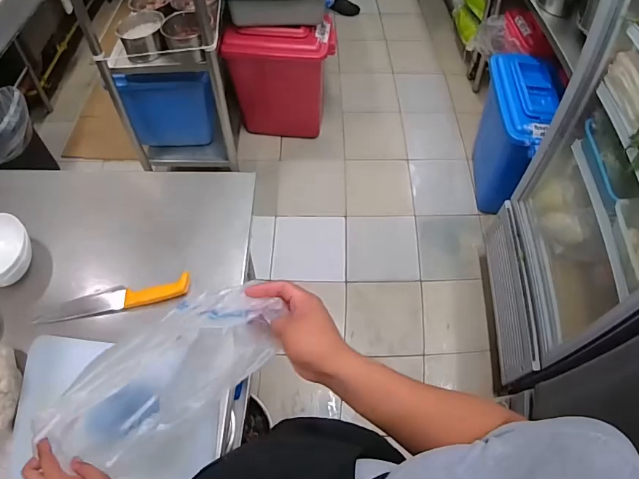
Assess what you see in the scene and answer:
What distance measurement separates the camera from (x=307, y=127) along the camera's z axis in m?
2.034

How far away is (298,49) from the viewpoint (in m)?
1.640

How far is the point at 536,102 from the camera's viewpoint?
1.465 m

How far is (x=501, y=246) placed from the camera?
1496 mm

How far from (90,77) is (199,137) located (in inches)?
45.83

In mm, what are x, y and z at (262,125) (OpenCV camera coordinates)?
(-257, -524, 2006)

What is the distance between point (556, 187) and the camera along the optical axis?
127.3 centimetres

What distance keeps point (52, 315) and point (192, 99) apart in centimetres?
109.1

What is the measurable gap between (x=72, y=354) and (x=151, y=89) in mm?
1152

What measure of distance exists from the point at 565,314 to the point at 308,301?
0.975 m

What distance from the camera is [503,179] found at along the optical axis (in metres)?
1.652

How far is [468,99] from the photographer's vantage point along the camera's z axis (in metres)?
2.244

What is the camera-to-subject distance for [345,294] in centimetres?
176.5

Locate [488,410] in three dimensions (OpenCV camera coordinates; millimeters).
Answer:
(207, 205, 480)

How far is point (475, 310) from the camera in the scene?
1.756 metres

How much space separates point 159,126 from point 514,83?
1410mm

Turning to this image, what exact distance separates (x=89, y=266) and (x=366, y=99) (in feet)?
5.507

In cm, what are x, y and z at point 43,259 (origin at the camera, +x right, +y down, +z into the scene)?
(-60.2, 6.5, 86.1)
